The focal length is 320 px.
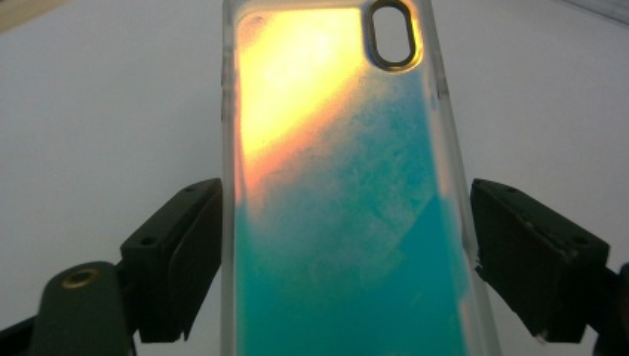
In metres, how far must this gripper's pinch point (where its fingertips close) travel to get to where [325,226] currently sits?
0.031

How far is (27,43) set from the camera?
0.778 ft

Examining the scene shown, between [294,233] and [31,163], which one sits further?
[31,163]

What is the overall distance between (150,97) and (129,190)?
0.220 ft

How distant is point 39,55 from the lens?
0.231m

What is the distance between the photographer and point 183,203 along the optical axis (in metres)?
0.079

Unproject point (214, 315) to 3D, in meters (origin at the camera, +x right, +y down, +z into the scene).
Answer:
(-0.044, 0.060, 0.140)

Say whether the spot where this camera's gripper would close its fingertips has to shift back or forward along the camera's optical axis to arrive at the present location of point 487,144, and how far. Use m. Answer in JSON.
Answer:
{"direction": "forward", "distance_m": 0.061}

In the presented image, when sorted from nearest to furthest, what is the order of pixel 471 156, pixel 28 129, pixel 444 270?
pixel 444 270
pixel 471 156
pixel 28 129

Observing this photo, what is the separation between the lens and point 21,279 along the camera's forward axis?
0.155 m

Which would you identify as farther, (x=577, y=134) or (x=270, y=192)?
(x=577, y=134)

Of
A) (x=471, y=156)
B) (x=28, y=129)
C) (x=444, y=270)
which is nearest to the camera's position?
(x=444, y=270)

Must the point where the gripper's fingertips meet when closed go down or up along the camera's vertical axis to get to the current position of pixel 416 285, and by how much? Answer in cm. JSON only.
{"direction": "down", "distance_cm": 1.9}

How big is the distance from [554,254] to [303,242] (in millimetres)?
53

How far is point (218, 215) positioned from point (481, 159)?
0.144 meters

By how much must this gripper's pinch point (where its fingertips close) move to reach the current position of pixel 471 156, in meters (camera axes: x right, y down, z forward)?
(0.074, -0.019, 0.059)

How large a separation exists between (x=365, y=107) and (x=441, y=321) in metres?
0.059

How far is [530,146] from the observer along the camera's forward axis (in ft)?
0.567

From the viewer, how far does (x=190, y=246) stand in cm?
7.3

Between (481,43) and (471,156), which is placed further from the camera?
(481,43)

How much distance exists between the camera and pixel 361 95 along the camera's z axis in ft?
0.309

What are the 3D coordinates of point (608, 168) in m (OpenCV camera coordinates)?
(0.151, -0.005, 0.164)

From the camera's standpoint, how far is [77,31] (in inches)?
9.49

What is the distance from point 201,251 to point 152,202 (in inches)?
4.39

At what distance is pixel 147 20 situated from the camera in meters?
0.244

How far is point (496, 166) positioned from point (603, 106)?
79 millimetres

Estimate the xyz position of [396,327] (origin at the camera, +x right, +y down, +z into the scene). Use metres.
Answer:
(0.020, 0.036, 0.078)
